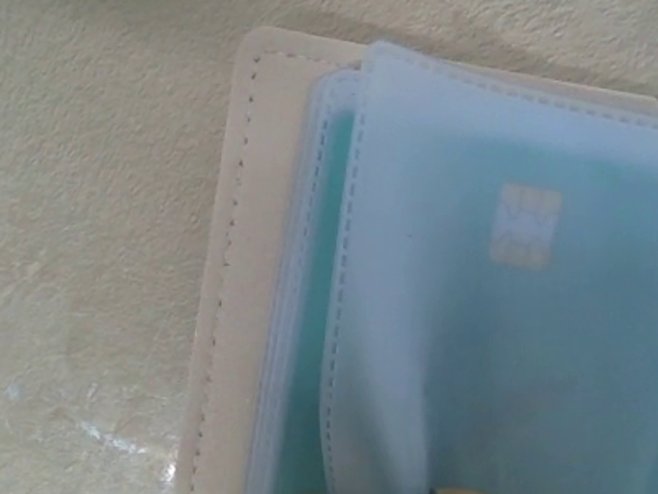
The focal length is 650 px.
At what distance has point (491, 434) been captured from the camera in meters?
0.093

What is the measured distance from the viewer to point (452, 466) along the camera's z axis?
0.094 meters

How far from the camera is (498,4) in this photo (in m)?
0.096

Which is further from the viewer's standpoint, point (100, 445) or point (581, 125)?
point (100, 445)

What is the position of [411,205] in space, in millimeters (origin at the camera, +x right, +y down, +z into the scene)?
(12, -6, 94)

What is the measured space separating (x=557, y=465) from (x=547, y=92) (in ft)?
0.179

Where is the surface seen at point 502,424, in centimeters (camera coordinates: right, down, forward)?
(2.6, 2.6, 9.3)

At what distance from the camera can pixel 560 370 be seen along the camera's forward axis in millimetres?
91

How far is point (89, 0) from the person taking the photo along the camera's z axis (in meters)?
0.111

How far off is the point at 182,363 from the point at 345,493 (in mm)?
34

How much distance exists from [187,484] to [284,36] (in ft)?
0.242

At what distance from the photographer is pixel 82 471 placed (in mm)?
111

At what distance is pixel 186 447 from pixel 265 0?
72 millimetres

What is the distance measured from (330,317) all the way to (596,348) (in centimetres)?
3.9

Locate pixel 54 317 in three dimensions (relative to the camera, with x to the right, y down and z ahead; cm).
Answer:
(-4.6, 1.2, 11.2)

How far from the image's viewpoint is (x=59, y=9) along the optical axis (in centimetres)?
11.2

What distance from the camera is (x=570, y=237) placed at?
9.0 centimetres

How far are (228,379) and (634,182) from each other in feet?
0.223

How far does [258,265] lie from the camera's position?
10.3 centimetres
